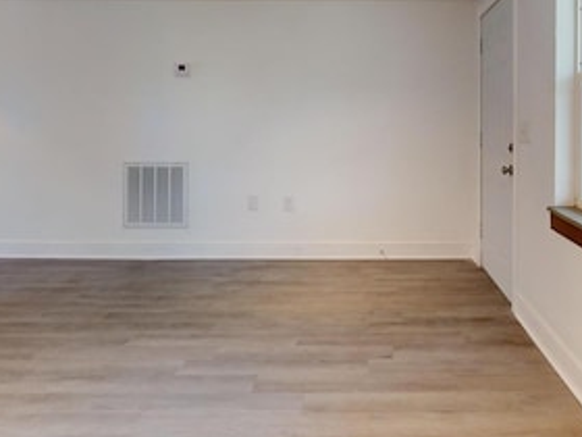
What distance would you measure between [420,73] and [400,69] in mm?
180

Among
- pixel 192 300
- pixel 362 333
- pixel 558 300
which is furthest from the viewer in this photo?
pixel 192 300

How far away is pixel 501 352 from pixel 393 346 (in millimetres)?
537

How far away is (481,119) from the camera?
4.43m

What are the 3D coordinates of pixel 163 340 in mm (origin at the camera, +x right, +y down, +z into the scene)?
(-640, 620, 3171)

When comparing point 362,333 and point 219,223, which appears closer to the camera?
point 362,333

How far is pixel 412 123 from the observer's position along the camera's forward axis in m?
4.69

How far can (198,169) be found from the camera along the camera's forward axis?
5.02 meters

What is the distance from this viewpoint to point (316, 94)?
4.77m

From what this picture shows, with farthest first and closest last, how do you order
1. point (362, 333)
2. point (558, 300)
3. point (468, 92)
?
point (468, 92), point (362, 333), point (558, 300)

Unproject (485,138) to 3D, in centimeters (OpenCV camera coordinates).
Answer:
(155, -64, 428)

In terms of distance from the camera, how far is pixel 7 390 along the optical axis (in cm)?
267

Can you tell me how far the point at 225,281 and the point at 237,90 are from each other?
1.66 m

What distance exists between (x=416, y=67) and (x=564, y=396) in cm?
310

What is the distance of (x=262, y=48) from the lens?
4.79m

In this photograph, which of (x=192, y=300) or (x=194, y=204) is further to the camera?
(x=194, y=204)

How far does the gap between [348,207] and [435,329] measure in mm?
1912

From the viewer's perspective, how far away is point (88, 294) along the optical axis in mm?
4108

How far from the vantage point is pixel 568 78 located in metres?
2.44

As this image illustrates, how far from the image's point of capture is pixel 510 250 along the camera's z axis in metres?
3.55

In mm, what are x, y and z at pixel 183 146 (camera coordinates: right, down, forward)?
(-882, -633, 5008)

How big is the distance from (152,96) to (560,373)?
388 cm

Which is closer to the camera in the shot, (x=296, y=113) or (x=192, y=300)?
(x=192, y=300)
